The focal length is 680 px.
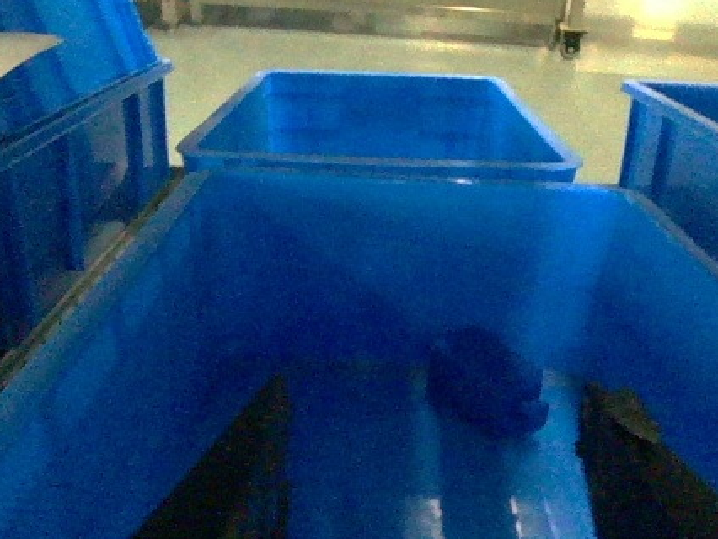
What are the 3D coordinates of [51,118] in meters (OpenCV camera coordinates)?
(-0.264, -0.130, 0.589)

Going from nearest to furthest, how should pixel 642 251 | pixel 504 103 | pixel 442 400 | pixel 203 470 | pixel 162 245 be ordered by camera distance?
1. pixel 203 470
2. pixel 162 245
3. pixel 642 251
4. pixel 442 400
5. pixel 504 103

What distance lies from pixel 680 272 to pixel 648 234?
4.8 cm

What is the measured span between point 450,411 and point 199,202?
230 millimetres

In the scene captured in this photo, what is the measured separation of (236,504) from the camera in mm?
73

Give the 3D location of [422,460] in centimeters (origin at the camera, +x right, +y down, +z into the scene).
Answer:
(4.2, 12.7, 45.0)

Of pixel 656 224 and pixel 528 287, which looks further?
pixel 528 287

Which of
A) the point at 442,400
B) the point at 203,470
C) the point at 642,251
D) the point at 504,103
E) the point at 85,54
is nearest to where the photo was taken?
the point at 203,470

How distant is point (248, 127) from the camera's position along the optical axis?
2.536ft

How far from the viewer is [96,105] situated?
666 mm

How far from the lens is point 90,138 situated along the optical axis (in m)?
0.678

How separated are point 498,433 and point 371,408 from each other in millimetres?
92

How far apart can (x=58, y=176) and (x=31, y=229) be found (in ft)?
0.223

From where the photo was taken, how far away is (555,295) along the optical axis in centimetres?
51.0

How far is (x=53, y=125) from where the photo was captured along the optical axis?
577mm

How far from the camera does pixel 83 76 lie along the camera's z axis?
0.671m

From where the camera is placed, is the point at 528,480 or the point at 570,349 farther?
the point at 570,349

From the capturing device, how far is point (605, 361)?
0.480m

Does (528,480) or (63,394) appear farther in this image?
(528,480)

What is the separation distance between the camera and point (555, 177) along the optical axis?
0.510 meters

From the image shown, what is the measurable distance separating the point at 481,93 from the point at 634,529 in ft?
2.805

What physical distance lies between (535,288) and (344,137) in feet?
1.601

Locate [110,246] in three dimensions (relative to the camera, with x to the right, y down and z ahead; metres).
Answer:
(-0.267, -0.025, 0.742)
